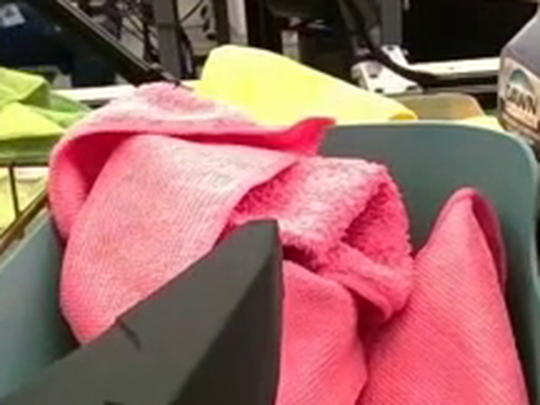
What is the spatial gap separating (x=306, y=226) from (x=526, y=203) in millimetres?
98

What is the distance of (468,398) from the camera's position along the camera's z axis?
0.289m

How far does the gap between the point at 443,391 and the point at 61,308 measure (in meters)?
0.140

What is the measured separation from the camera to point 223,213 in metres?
0.273

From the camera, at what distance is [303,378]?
283 mm

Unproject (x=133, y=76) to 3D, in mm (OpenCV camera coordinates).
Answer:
(-126, -119, 768)

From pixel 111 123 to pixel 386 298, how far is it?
0.124 meters

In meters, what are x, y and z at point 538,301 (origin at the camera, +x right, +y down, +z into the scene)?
(0.100, 0.036, 0.299)

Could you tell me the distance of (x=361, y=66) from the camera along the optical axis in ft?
2.461

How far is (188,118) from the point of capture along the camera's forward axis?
330mm

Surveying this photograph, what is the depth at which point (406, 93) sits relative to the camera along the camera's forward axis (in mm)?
758

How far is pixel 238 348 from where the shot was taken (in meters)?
0.081

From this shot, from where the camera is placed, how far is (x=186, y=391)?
66mm

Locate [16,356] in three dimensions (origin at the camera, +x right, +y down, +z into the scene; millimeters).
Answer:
(-80, 48, 272)

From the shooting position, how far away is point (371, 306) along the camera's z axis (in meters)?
0.308
